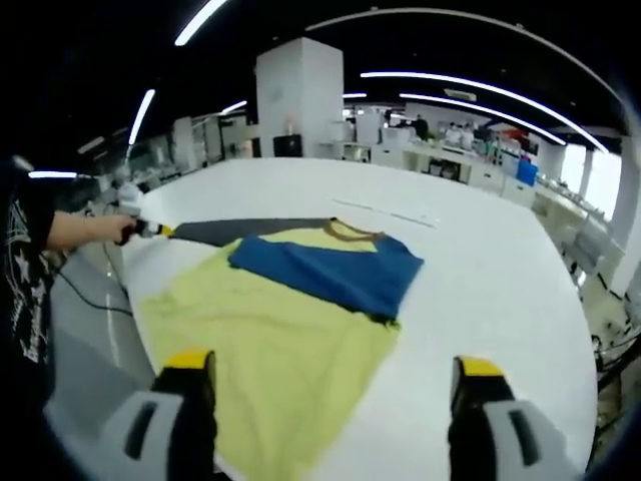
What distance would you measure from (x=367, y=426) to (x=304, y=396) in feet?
0.221

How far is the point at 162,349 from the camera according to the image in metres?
0.205

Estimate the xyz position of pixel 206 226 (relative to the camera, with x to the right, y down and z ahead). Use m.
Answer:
(-0.316, -0.075, 0.476)

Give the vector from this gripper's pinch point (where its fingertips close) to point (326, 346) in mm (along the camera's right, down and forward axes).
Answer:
(-15, 44, 91)

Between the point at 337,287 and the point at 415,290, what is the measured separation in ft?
0.365

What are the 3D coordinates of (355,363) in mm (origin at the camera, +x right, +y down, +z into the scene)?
(27, 111, 199)

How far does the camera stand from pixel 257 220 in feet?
1.626

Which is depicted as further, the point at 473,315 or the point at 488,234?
the point at 488,234

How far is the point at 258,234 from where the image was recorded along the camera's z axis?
431mm

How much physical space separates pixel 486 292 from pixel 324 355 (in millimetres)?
256

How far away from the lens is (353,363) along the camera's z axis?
0.654 feet

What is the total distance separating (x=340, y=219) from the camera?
19.21 inches

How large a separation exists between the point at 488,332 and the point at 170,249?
0.632m

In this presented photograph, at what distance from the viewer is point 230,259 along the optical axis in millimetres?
352

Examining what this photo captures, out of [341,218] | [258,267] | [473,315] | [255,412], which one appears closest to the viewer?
[255,412]

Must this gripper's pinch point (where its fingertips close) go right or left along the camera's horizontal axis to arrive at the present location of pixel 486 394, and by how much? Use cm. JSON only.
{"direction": "right", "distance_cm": 5.1}

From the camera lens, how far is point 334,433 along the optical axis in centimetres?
14.1

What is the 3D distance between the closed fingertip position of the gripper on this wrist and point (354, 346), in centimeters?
9.8

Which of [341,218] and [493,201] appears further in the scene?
[493,201]

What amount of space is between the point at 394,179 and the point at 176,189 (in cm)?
117.5

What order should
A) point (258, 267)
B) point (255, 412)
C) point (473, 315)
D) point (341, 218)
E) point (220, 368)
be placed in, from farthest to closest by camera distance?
point (341, 218) → point (258, 267) → point (473, 315) → point (220, 368) → point (255, 412)

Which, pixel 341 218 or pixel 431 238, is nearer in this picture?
pixel 431 238

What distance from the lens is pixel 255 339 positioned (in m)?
0.228

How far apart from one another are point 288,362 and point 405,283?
19.2cm

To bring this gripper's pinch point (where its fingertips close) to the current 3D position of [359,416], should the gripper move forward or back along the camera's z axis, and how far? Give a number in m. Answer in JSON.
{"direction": "forward", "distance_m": 0.026}

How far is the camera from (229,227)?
0.462m

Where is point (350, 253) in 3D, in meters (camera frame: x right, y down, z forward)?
(0.035, -0.005, 0.359)
